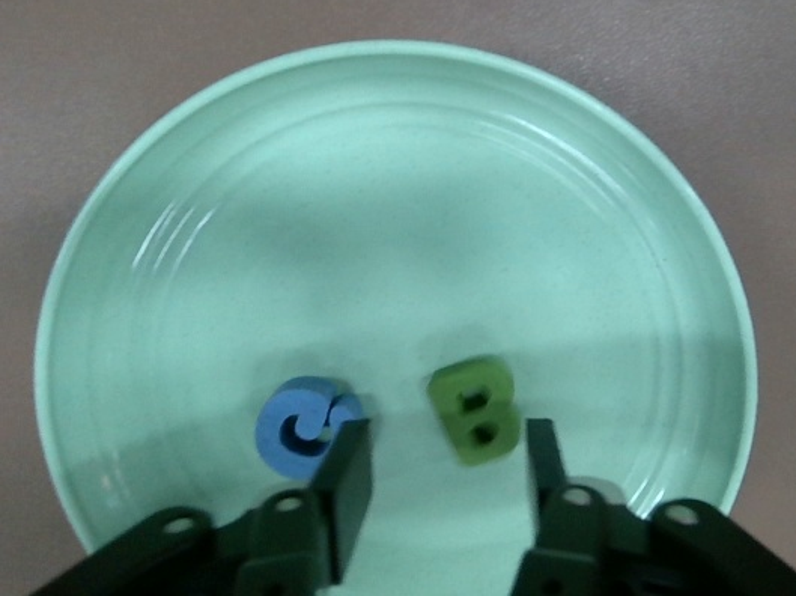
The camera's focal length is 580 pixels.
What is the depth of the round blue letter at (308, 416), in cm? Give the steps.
Actual span ≈ 3.3 cm
Endpoints: (268, 464), (336, 383)
Span in the image = √((336 − 268)² + (464 − 383)²) = 106 px
Depth = focal length × actual span ÷ span in the image = 580 × 3.3 ÷ 106 = 18.1 cm
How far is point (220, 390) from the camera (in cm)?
17.9
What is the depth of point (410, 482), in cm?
18.6
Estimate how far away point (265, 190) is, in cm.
16.8
